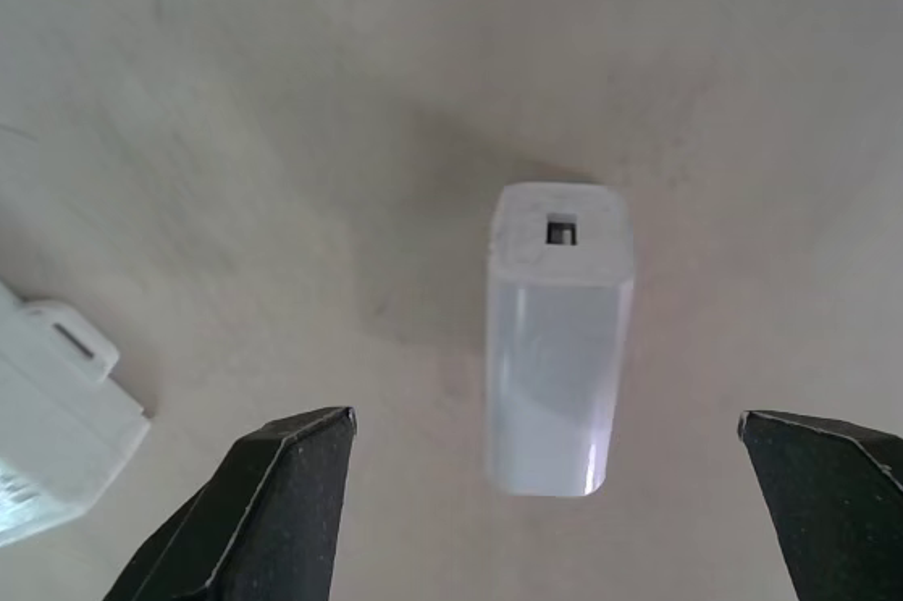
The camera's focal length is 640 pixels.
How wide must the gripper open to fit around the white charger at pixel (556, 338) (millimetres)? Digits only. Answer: 22
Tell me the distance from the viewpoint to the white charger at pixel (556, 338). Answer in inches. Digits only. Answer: 3.8
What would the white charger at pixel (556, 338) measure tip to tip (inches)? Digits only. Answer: 2.2
